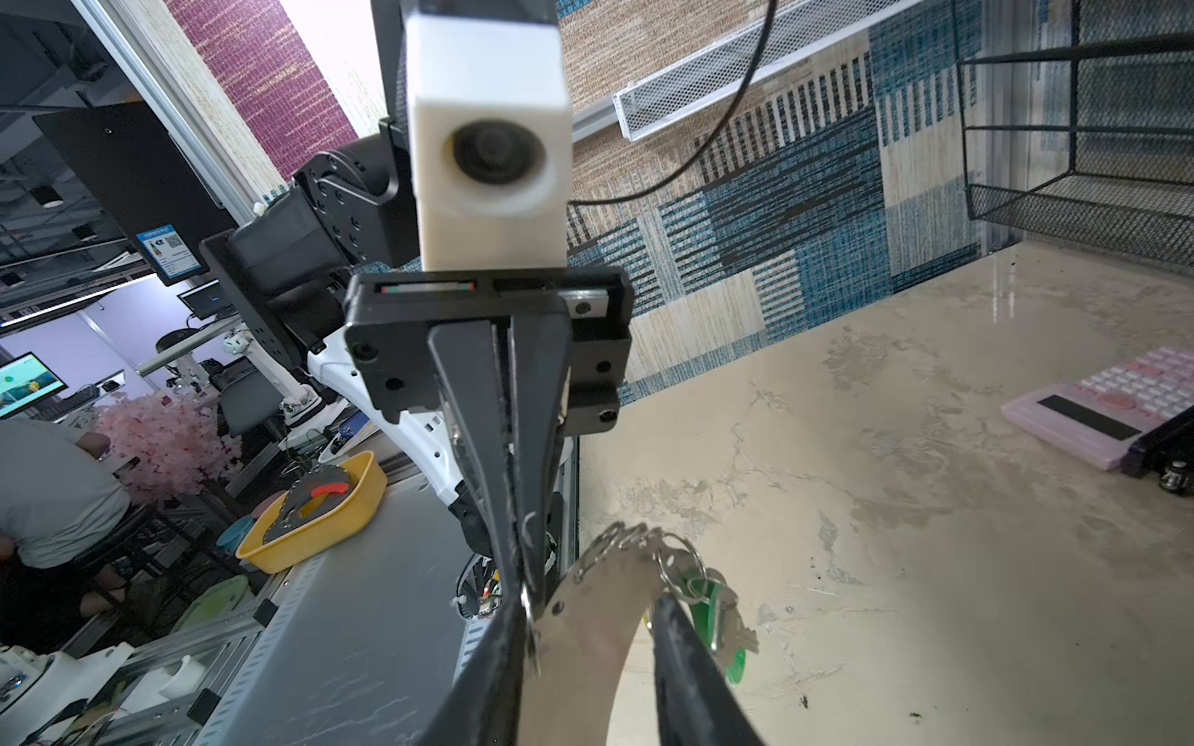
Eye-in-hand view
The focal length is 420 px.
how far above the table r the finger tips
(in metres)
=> ~0.291 meters.
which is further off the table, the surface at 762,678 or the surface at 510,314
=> The surface at 510,314.
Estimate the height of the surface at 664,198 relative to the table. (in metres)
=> ~0.247 meters.
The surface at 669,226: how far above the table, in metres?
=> ~0.208 meters.
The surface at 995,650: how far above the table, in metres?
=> ~0.000 meters.
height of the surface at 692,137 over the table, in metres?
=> ~0.303 meters.
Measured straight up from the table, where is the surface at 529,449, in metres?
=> ~0.310 meters.
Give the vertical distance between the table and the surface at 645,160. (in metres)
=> ~0.303 meters.
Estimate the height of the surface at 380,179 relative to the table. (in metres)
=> ~0.397 meters.
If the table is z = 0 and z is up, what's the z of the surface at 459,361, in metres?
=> ~0.335 meters.
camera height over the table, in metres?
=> ~0.372 meters.
